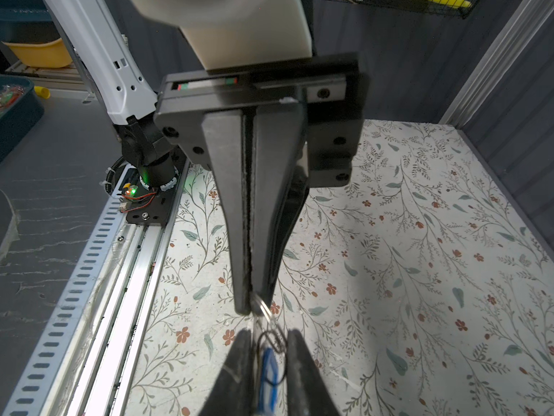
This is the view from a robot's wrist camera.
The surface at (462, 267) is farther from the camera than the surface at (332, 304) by sixty-three millimetres.
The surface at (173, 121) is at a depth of one hundred fourteen millimetres.
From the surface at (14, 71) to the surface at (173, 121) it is nine hundred forty-three millimetres.
